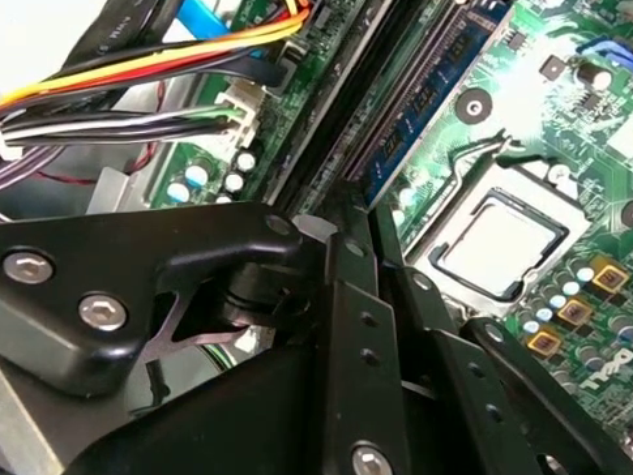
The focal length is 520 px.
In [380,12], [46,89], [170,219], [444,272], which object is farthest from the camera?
[444,272]

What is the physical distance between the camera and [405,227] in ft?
0.629

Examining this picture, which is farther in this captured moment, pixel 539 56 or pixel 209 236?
pixel 539 56

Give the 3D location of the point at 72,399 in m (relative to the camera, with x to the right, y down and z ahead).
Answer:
(-0.034, 0.023, 0.071)

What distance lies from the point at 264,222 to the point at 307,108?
0.063m

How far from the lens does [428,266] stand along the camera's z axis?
7.68 inches

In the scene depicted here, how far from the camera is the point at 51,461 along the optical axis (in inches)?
2.50

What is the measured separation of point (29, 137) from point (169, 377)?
0.516 ft

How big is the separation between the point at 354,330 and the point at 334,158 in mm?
97

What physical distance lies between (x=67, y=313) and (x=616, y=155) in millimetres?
177

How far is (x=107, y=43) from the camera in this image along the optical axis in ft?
0.383

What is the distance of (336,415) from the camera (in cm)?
6.9

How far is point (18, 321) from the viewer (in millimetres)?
67

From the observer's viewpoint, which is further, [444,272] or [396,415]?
[444,272]

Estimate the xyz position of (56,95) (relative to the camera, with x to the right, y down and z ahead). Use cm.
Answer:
(-6.2, -3.4, 12.3)

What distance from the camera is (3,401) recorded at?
0.070 metres

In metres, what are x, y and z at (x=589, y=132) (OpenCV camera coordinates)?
(0.091, -0.035, 0.172)

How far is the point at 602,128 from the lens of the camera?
0.171 metres

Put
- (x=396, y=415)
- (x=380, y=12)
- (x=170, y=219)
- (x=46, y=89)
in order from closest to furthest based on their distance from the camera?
(x=396, y=415) → (x=170, y=219) → (x=46, y=89) → (x=380, y=12)

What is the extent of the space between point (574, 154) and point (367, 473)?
0.151 m

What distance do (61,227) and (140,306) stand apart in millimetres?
20

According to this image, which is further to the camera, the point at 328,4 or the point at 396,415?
the point at 328,4

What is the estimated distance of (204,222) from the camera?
0.106m
